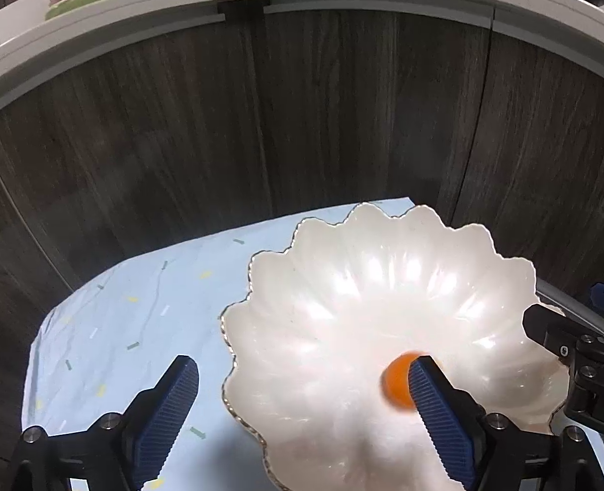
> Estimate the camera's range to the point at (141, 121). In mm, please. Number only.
372
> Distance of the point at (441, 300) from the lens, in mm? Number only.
283
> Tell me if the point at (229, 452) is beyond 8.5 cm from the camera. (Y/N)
Y.
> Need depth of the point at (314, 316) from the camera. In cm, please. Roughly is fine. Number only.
28
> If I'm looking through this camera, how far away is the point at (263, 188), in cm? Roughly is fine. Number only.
66
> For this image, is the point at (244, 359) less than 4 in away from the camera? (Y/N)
N.
